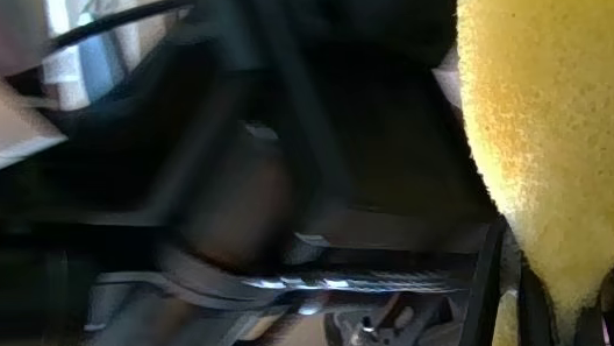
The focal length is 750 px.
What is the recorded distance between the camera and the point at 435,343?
1.903ft

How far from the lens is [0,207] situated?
19.1 cm

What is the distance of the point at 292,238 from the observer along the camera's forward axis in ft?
0.66

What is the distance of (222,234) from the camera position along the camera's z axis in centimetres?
20.4

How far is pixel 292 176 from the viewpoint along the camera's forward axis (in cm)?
17.3

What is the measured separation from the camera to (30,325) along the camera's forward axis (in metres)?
0.21

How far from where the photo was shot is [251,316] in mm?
234

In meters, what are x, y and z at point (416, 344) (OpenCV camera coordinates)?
(0.087, 0.137, 0.594)

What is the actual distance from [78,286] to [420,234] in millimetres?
94

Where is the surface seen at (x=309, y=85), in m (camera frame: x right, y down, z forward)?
(0.001, -0.019, 0.173)

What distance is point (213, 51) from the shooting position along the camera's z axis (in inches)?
7.38

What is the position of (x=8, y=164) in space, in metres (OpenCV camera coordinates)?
(-0.064, -0.001, 0.187)

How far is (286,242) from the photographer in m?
0.20

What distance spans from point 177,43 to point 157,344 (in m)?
0.10
